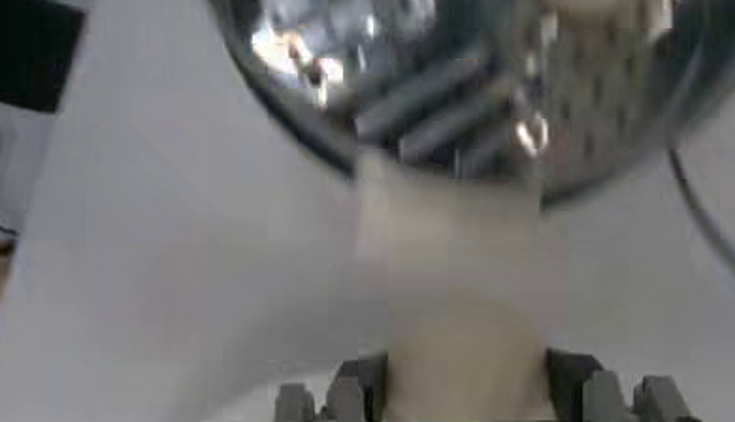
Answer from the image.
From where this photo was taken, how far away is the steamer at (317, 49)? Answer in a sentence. The z-distance from the camera to the steamer at (317, 49) is 35.1 cm.
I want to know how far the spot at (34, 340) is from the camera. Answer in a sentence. Seen from the camera, the spot at (34, 340) lies at a depth of 47.8 cm.
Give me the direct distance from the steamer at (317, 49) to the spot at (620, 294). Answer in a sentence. The vector from the steamer at (317, 49) to the spot at (620, 294) has a length of 29.9 cm.
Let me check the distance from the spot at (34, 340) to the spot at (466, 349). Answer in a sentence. The spot at (466, 349) lies at a distance from the spot at (34, 340) of about 37.9 cm.
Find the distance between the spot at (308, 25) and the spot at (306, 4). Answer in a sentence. The distance of the spot at (308, 25) from the spot at (306, 4) is about 1.2 cm.
